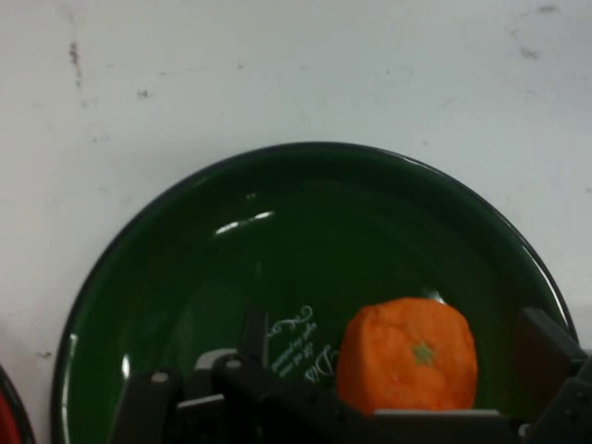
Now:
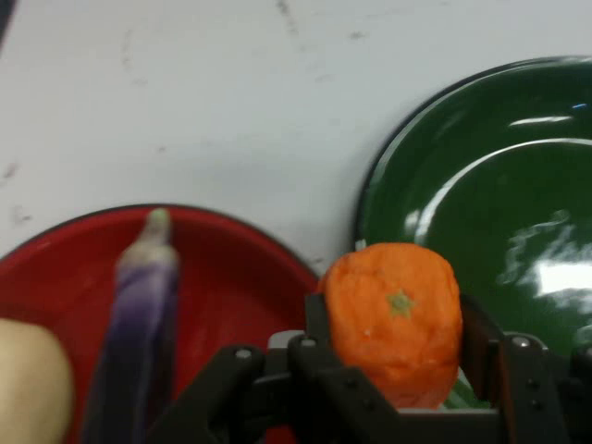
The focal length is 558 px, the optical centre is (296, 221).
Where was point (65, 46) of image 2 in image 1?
out of view
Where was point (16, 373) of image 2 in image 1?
out of view
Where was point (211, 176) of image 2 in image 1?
out of view
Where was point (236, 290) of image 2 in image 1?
out of view
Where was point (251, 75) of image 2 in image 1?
[23, 130]
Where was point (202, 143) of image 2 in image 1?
out of view
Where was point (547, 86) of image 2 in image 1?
[307, 175]
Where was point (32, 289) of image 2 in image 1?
out of view
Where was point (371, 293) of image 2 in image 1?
moved
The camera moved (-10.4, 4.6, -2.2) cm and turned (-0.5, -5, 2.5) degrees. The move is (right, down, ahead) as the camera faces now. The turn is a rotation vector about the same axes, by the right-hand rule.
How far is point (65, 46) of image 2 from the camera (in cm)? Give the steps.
Same point in image 1: out of view, so can't triangulate
Depth by eye ≈ 40.8 cm
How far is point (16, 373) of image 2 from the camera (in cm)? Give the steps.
Same point in image 1: out of view, so can't triangulate
Depth by eye ≈ 24.9 cm
